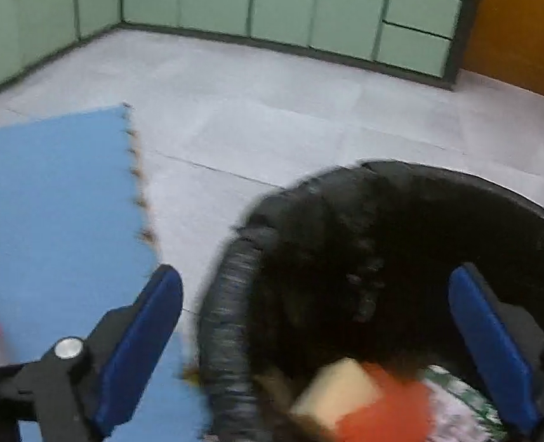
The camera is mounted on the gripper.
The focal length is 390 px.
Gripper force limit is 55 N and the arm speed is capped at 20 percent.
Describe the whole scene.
A bin lined with black plastic fills the lower right and holds a few items, including something orange-red and something pale yellow. A flat blue mat lies to the left on a light grey tiled floor, with pale green panels along the back. Two blue-padded gripper fingers reach in from the lower left and the right edge.
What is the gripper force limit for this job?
55 N
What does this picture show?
A gripper with two blue-padded fingers is over a bin lined with a black bag, next to a blue mat on a light tiled floor.
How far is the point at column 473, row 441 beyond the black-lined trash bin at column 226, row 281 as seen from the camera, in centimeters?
Close to 11.3 cm.
